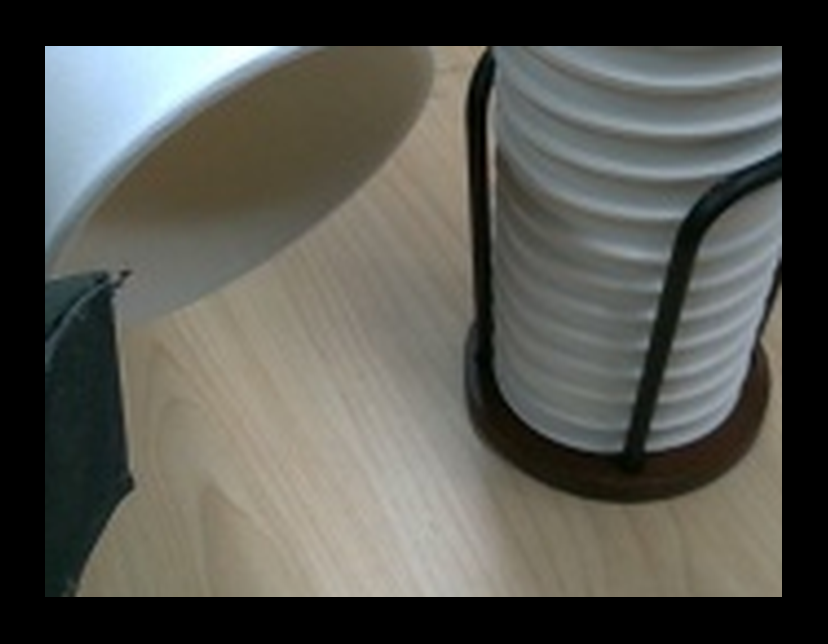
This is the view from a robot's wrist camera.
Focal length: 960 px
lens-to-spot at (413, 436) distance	33.6 centimetres
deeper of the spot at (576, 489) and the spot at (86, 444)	The spot at (576, 489)
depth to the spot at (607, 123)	22.3 centimetres
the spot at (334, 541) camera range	30.7 centimetres
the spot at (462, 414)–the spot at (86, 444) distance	26.7 centimetres
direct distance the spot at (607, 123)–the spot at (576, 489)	13.5 centimetres
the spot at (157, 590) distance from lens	29.9 centimetres
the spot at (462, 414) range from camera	34.2 centimetres
